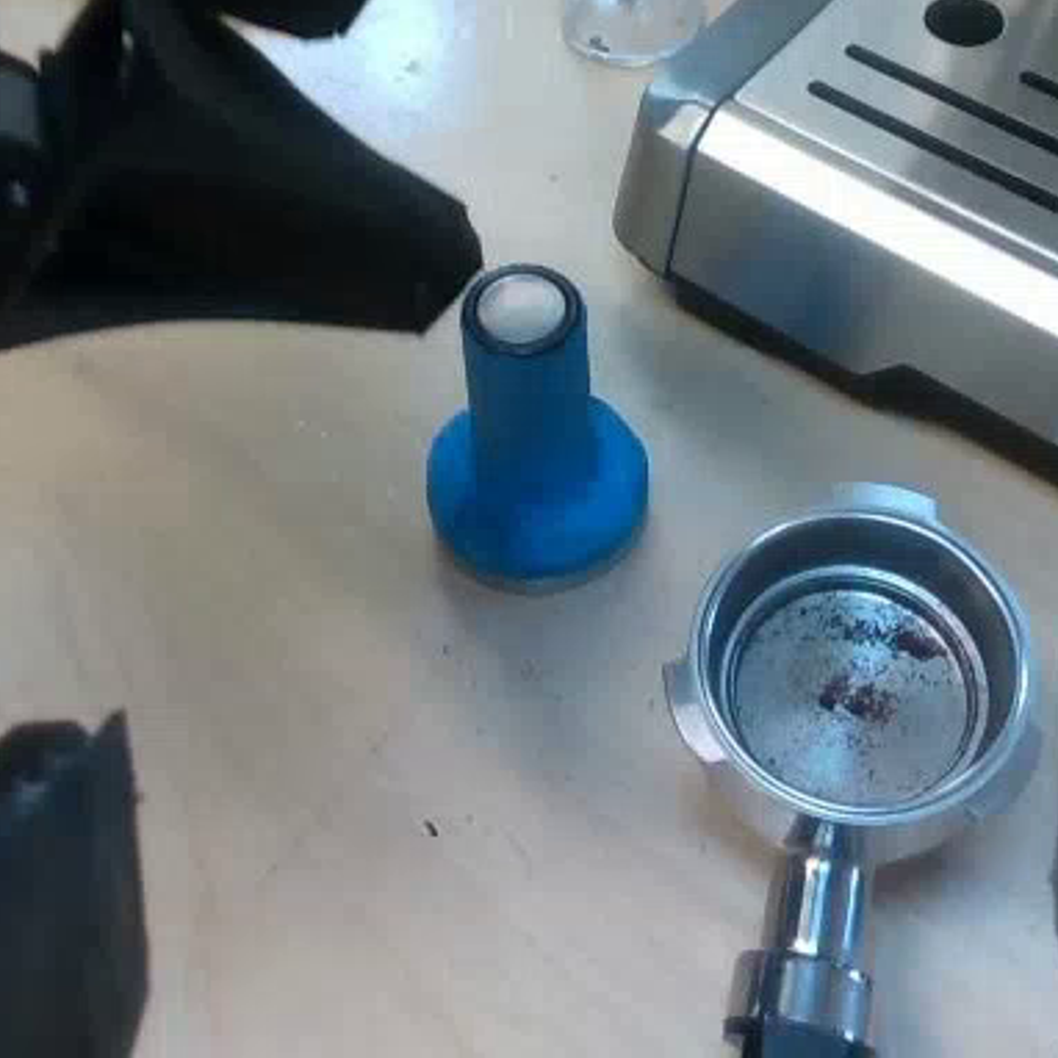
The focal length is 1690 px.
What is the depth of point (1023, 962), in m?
0.327
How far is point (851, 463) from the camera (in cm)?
39.8
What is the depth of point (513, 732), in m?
0.359
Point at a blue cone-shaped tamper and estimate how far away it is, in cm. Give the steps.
Pixel: (533, 455)
Endpoints: (441, 426), (632, 426)
Apparent size = 632 - 441 = 191 px
Physical size ≈ 4.4 cm
Distance from the camera = focal length * physical size / apparent size = 1690 * 4.4 / 191 = 38.9 cm
